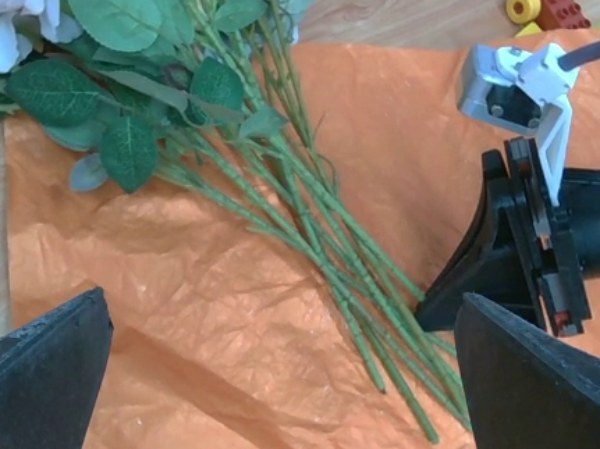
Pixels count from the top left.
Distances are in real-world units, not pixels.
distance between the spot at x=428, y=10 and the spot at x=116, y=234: 12.4in
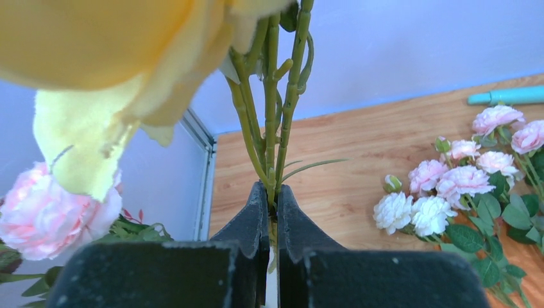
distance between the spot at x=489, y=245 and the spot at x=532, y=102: 13.5in
